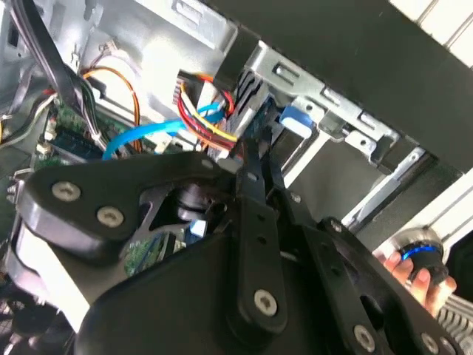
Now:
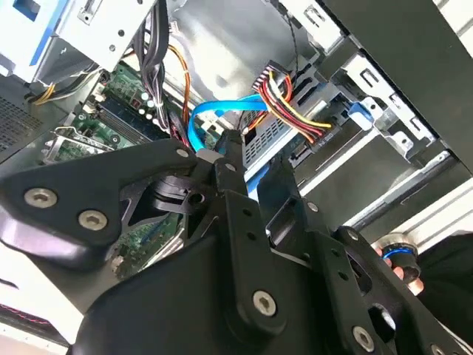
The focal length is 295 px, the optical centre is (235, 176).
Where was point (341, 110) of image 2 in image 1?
[275, 116]
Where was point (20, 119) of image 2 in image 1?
out of view
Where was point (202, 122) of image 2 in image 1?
[153, 145]
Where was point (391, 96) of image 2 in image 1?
[322, 92]
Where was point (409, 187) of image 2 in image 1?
[381, 199]
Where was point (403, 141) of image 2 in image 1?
[362, 143]
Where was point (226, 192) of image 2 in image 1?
on the gripper
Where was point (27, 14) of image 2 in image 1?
out of view
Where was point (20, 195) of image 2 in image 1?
on the gripper
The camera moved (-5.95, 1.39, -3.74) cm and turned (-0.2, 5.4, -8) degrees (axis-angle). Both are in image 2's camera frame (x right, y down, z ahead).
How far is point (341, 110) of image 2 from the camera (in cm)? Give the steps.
Match in image 1: (275, 116)
Lens distortion: small
Without the rotation = (275, 116) rotated by (0.2, -5.4, 8) degrees = (255, 120)
Parallax in x = 255 - 341 = -86 px
Pixels from centre = 255 - 235 = 20 px
Depth = (focal length · move right - pixels from centre · move ahead) / parallax = (295 · (-5.95) - 20 · (-3.74)) / (-86) = (-1755.25 - (-74.8)) / (-86) = -1680.45 / (-86) = 19.5 cm
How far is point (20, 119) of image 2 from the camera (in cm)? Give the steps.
Match in image 1: out of view, so can't triangulate
Depth ≈ 30.0 cm
